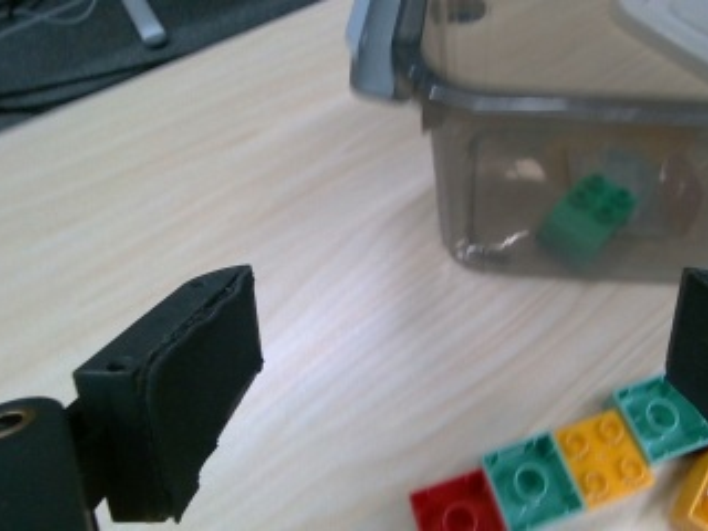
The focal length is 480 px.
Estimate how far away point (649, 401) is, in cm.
21.2
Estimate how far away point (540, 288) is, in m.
0.26
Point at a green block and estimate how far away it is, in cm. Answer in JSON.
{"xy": [591, 213], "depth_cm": 20.4}
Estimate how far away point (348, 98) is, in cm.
34.8
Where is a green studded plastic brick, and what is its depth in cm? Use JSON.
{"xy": [538, 498], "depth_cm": 18.6}
